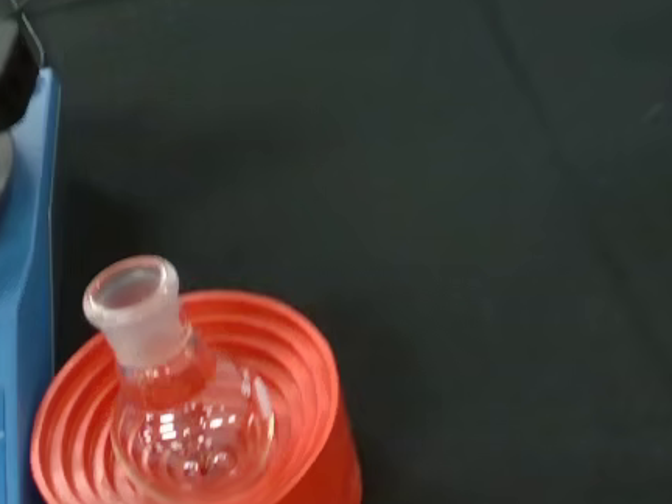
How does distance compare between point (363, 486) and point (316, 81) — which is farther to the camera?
point (316, 81)

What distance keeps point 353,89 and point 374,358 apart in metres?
0.161

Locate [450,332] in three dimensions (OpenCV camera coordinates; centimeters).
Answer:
(4.1, 2.9, 34.7)

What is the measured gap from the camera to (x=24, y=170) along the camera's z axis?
36.1 cm

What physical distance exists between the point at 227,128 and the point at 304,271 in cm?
10.5

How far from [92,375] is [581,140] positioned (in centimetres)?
22.6

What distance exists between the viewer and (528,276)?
36.0 cm

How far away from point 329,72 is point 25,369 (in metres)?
0.233

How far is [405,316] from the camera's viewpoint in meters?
0.355

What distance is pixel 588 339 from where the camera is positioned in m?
0.337

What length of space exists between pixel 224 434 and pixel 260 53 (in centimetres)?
26.1

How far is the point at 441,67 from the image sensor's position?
0.457 meters

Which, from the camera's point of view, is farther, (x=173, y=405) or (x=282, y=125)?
(x=282, y=125)

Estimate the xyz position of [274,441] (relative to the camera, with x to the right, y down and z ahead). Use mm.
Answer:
(-19, 57, 287)

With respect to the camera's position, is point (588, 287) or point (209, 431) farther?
point (588, 287)

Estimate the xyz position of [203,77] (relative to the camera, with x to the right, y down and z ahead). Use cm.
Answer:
(-6.8, -8.9, 48.2)

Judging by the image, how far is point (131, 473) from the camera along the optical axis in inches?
11.07

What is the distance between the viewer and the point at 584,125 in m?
0.413

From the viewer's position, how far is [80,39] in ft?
1.722

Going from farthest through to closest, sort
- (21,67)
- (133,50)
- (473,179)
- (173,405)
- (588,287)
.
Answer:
(133,50) > (473,179) > (588,287) > (21,67) > (173,405)

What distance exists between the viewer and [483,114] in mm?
428

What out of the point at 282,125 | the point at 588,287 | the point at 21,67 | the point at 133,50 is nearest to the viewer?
the point at 21,67

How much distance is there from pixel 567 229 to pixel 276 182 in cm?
12.6
